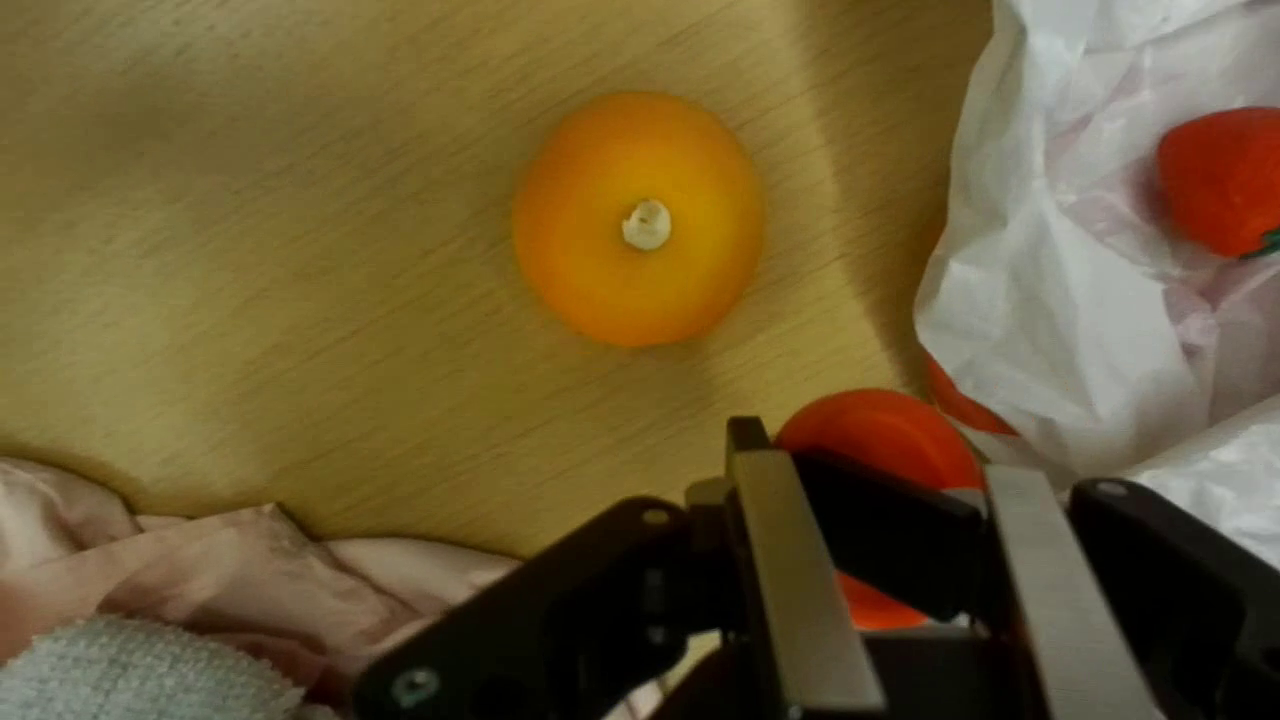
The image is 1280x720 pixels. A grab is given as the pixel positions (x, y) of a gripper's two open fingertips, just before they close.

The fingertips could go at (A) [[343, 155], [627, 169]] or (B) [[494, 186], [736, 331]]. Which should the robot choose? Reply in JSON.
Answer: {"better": "B", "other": "finger_hits_object"}

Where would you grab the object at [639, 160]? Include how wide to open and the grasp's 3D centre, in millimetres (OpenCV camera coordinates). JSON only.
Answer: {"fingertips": [[498, 198], [781, 238]], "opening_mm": 90, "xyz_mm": [-1, -46, 231]}

